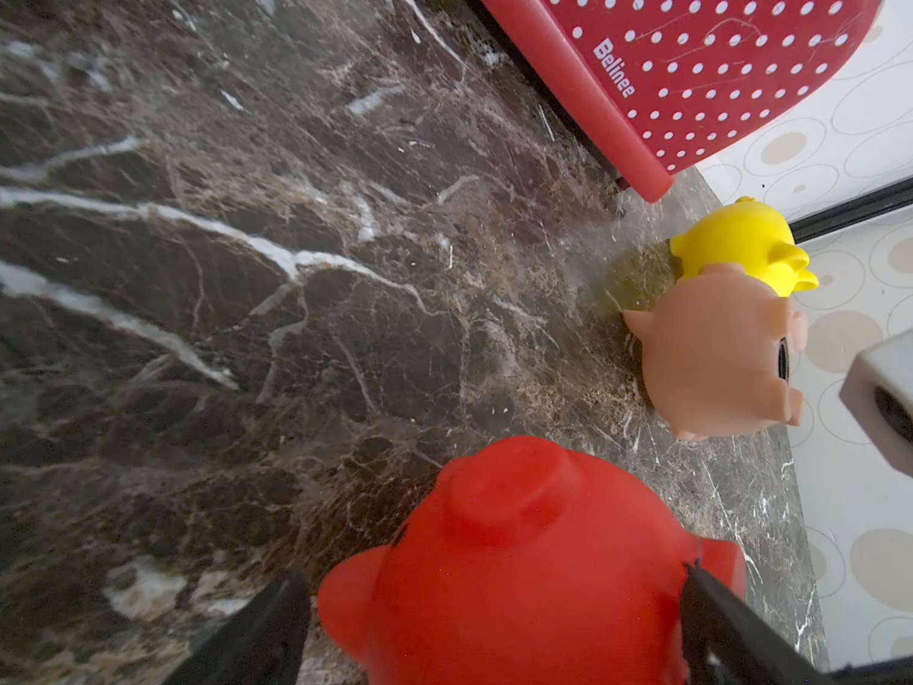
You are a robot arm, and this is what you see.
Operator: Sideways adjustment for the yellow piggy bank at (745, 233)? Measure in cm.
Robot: Lining my fingers up with the yellow piggy bank at (745, 233) takes a sideways move of 24.5cm right.
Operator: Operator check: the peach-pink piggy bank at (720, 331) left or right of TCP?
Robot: Relative to the gripper, the peach-pink piggy bank at (720, 331) is on the right.
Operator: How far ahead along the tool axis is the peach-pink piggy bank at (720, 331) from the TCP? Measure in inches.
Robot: Measured along the approach axis, the fingertips are short of the peach-pink piggy bank at (720, 331) by 7.4in.
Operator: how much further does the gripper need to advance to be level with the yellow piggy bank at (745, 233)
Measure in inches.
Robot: For the fingertips to be even with the yellow piggy bank at (745, 233), the arm must advance 13.4in.
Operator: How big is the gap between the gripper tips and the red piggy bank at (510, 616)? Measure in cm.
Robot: The separation between the fingertips and the red piggy bank at (510, 616) measures 0.9cm.
